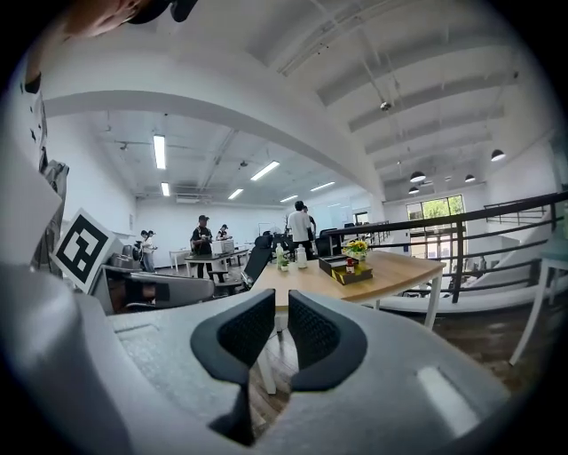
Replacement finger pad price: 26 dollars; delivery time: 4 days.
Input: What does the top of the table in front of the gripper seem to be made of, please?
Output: The tabletop seems to be made of light-coloured wood.
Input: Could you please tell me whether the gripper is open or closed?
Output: It is open.
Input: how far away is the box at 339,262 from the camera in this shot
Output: Its depth is about 0.87 m.
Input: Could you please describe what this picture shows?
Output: A fisheye view from a gripper shows a bright white room with a wooden-topped table holding flowers and a black and yellow box, a dark railing to the right, and several people in the background.
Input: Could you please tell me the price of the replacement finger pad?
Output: 26 dollars
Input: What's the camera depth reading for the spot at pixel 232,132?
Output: Somewhere near 2.55 m.
